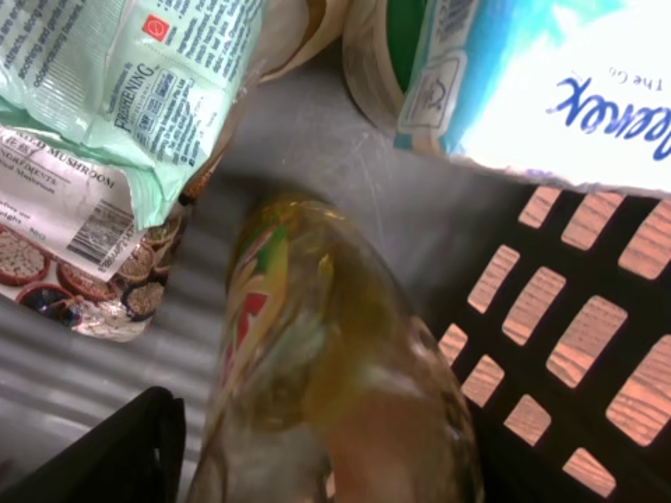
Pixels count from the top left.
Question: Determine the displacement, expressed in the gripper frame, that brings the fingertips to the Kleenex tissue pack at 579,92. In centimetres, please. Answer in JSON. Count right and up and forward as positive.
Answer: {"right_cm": 4.1, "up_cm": 6.4, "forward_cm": 0.0}

